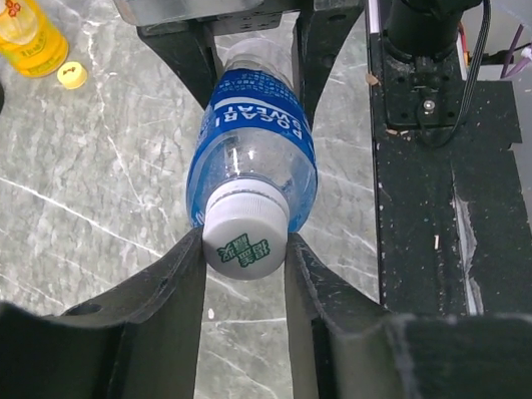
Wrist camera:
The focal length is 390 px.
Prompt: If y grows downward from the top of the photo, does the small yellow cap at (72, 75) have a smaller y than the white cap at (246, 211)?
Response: Yes.

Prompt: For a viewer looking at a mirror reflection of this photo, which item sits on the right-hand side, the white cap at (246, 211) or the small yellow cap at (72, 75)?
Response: The small yellow cap.

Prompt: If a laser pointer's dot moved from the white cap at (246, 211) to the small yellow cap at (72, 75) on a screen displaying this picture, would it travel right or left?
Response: Left.

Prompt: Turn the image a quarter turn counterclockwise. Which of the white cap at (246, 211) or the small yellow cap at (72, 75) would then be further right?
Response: The white cap.

